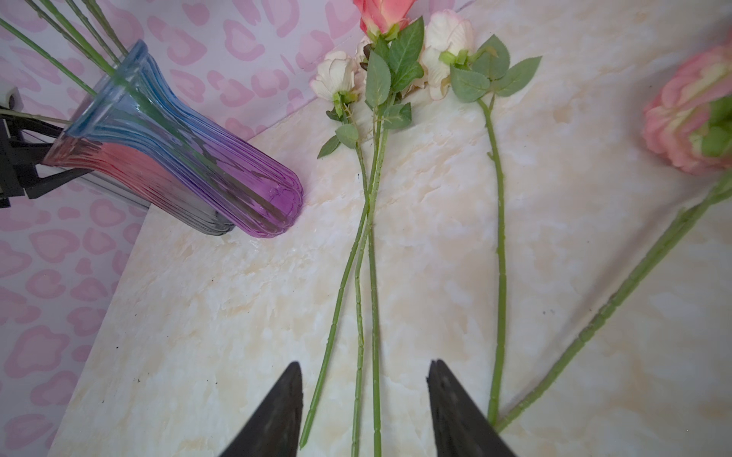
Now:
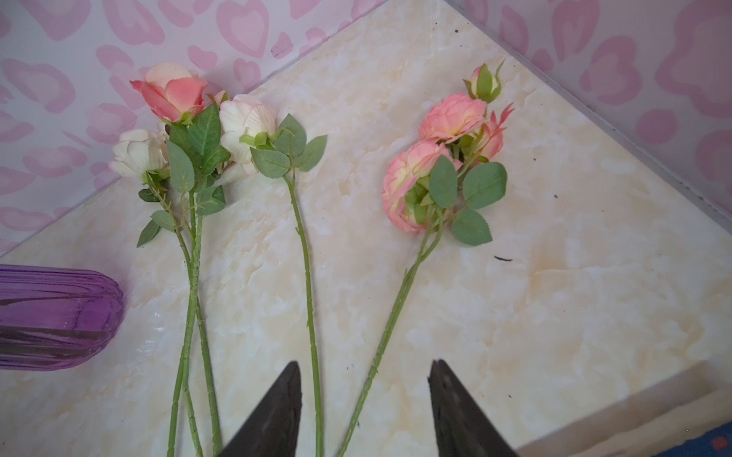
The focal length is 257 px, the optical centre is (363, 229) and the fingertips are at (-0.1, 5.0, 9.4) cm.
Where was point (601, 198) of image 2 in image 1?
out of view
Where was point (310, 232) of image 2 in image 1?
[505, 160]
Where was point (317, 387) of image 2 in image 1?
[501, 318]
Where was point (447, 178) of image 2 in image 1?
out of view
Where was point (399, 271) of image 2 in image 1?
[648, 217]
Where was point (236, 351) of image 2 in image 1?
[403, 262]
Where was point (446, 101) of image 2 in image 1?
out of view
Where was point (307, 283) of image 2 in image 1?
[500, 210]
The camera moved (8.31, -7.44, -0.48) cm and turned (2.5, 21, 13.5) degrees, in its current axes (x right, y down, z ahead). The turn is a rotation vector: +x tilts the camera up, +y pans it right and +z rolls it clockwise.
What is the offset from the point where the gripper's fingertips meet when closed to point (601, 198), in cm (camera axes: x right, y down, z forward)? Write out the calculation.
Match in image 1: out of view, so can't triangulate
Depth by eye ≈ 22.3 cm
Right of the camera ≈ 20.8 cm
Down from the camera ≈ -2.6 cm
From the fingertips = (right, down, depth) - fingertips = (20.8, -2.6, 22.3) - (-0.1, 5.0, 9.4) = (20.9, -7.6, 12.9) cm
Between the fingers? no
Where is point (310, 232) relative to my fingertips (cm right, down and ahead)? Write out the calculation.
Match in image 1: (505, 160)
Lens distortion: small
Corrected for the turn = (505, 160) rotated by (-2.5, -21, -13.5) degrees = (383, 161)
Disparity in x = 383 - 310 = 73 px
Pixels from centre = 383 - 363 = 20 px
Depth = (focal length * move right - pixels from centre * move ahead) / disparity = (257 * 8.31 - 20 * (-0.48)) / 73 = (2135.67 - (-9.6)) / 73 = 2145.27 / 73 = 29.4 cm
Right of the camera = (x - centre x) * depth / focal length = (310 - 363) * 29.4 / 257 = -6.1 cm
Down from the camera = (y - centre y) * depth / focal length = (232 - 229) * 29.4 / 257 = 0.3 cm
From the fingertips = (right, down, depth) - fingertips = (-6.1, 0.3, 29.4) - (-0.1, 5.0, 9.4) = (-6.0, -4.7, 20.0) cm
Between the fingers? no
